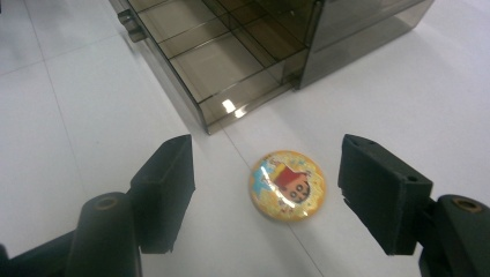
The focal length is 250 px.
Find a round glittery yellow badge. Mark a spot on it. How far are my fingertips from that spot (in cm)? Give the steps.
Where the fingertips would meet: pixel (264, 152), depth ≈ 11.2 cm
Round glittery yellow badge: pixel (288, 188), depth ≈ 14.2 cm
Forward = object depth - fingertip depth = 14.2 - 11.2 = 3.0 cm
Right of the fingertips ≈ 1.6 cm
Down from the fingertips ≈ 2.2 cm
Total distance = sqrt(forward^2 + right^2 + down^2) = sqrt(3.0^2 + 1.6^2 + 2.2^2) = 4.0 cm
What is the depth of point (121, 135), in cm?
16.8
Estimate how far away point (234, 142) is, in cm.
16.5
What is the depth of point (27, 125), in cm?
17.2
